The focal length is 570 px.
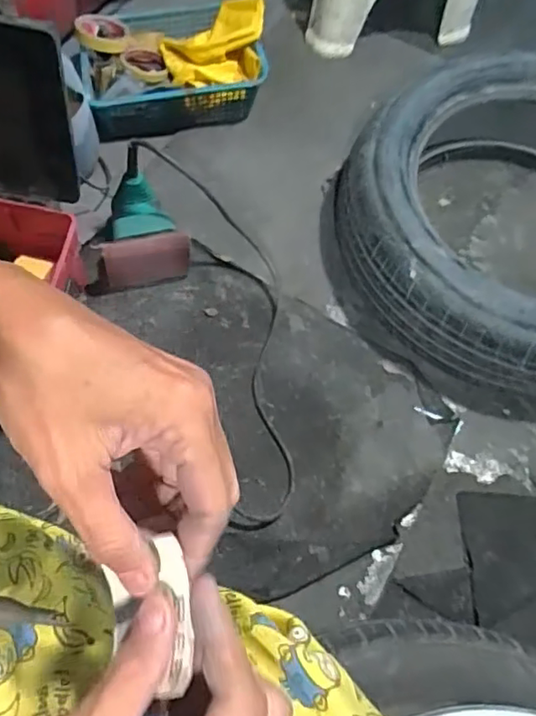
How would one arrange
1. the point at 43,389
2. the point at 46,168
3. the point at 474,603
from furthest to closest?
the point at 474,603 → the point at 46,168 → the point at 43,389

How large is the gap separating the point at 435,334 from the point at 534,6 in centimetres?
86.2

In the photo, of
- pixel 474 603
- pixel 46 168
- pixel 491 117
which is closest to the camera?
pixel 46 168

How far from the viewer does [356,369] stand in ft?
2.785

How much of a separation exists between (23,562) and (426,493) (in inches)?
22.67

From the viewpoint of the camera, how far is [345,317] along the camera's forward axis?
87.5 cm

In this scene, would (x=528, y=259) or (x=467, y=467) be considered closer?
(x=467, y=467)

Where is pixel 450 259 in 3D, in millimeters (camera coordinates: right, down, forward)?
(217, -122, 755)

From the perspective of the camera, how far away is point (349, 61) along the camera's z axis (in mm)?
1124

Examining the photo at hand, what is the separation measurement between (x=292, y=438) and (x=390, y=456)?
130 mm

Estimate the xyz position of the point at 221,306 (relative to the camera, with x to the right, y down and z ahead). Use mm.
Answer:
(-75, -76, 849)

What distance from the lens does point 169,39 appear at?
0.999 metres

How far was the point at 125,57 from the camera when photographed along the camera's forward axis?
973mm

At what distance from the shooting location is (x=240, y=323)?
0.847 metres

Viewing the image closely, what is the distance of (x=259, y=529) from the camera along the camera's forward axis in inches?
28.81

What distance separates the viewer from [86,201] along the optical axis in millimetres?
893

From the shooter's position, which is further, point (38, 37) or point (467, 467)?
point (467, 467)

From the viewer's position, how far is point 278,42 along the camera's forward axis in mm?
1153

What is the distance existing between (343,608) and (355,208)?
0.517m

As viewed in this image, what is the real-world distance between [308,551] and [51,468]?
1.858 feet

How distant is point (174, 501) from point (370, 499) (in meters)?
0.548

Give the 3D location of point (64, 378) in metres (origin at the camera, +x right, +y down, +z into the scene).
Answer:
(-0.077, 0.008, 0.206)

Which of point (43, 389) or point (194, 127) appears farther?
point (194, 127)
